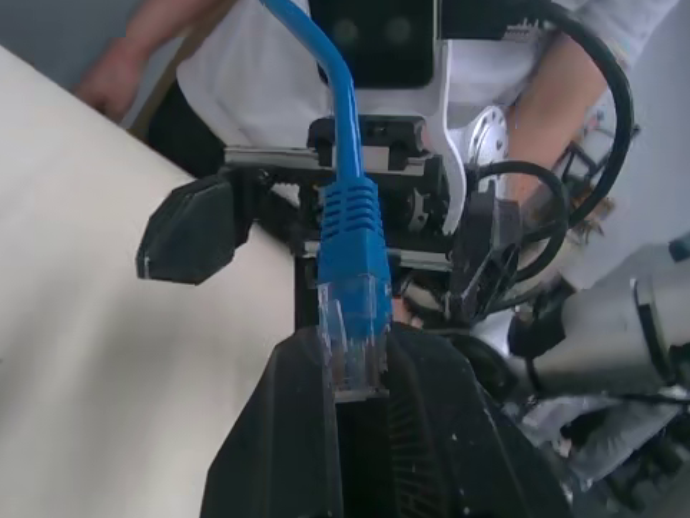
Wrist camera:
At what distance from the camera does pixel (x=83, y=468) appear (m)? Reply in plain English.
From the viewpoint of this photo, pixel (x=83, y=468) is 0.247 m away.
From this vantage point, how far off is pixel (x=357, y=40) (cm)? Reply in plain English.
The camera sees pixel (x=357, y=40) at a depth of 19.0 cm.
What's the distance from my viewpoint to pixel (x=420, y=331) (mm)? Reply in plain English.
The z-distance from the camera to pixel (x=420, y=331) is 93 mm.
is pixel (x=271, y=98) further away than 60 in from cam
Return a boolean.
False
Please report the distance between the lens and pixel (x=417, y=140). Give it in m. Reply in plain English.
The range from the camera to pixel (x=417, y=140) is 0.199 m.
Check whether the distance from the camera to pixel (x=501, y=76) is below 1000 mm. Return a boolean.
True
